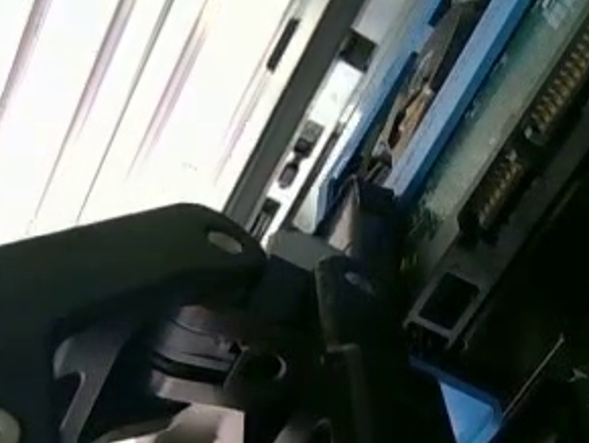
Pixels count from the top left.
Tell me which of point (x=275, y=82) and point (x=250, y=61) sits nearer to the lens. point (x=275, y=82)
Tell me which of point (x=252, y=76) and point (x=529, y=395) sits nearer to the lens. point (x=529, y=395)
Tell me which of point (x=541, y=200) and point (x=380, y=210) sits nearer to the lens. point (x=541, y=200)
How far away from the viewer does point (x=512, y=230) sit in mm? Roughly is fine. 115mm
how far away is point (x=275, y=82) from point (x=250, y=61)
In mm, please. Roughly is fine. 179mm
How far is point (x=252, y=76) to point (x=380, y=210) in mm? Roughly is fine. 330mm
